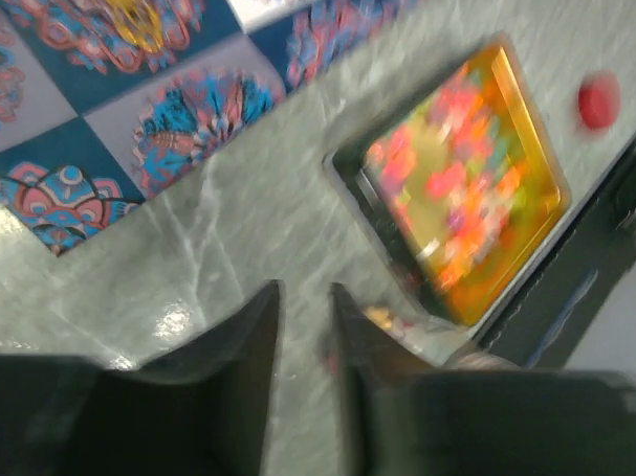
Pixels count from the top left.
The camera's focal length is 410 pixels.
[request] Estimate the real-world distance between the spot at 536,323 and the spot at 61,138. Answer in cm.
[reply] Best guess: 46.5 cm.
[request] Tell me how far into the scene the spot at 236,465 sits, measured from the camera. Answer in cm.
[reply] Maybe 10.0 cm.
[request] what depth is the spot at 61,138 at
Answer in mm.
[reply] The spot at 61,138 sits about 225 mm away.
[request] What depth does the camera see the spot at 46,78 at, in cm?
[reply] Its depth is about 22.1 cm.
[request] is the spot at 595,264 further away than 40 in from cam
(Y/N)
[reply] N
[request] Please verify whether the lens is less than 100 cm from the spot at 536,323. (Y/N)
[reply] Y
